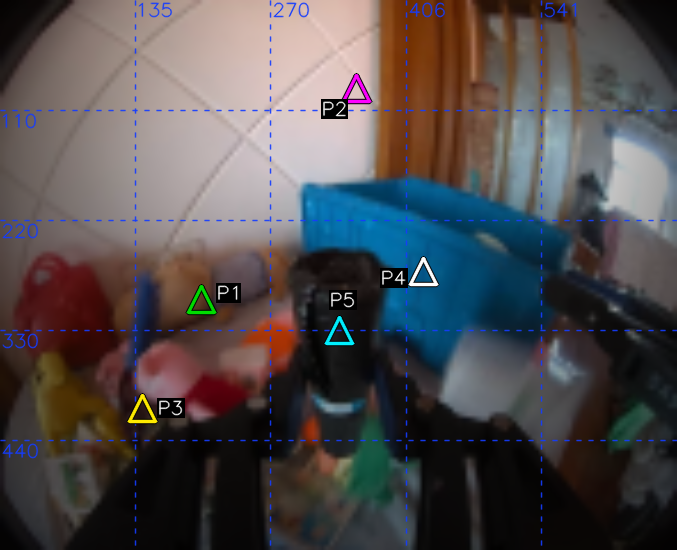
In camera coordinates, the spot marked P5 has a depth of 80mm.
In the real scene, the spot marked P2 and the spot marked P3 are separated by 995mm, point to point.
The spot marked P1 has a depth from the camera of 547mm.
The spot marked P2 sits 679mm from the camera.
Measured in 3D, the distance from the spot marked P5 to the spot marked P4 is 325mm.
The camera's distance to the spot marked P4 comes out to 376mm.
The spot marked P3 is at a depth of 267mm.
